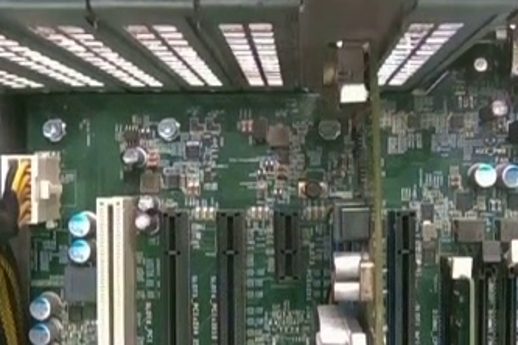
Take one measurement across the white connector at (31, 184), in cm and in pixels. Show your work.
Physical span ≈ 2.2 cm
Edges: (31, 154), (31, 223)
Span in pixels = 223 − 154 = 69 px
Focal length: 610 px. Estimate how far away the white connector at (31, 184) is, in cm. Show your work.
Distance = focal length × physical span / span in pixels = 610 × 2.2 / 69 = 19.4 cm
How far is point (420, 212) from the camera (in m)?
0.22
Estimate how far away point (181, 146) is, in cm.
22.3
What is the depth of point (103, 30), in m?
0.13
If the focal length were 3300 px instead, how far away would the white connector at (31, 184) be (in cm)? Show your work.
Distance = focal length × physical span / span in pixels = 3300 × 2.2 / 69 = 105.2 cm
